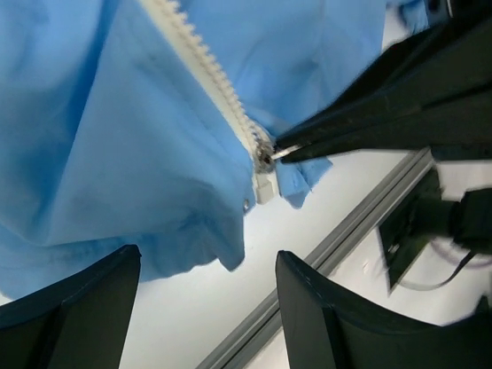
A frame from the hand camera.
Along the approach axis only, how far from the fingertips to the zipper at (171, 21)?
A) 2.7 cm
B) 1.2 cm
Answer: A) 2.7 cm
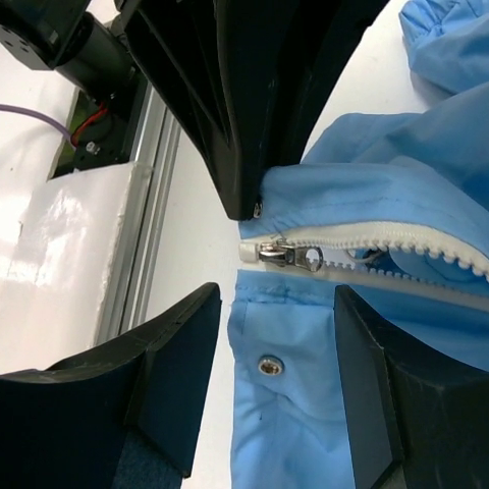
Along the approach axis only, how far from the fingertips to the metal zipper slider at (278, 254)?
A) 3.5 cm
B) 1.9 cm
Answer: B) 1.9 cm
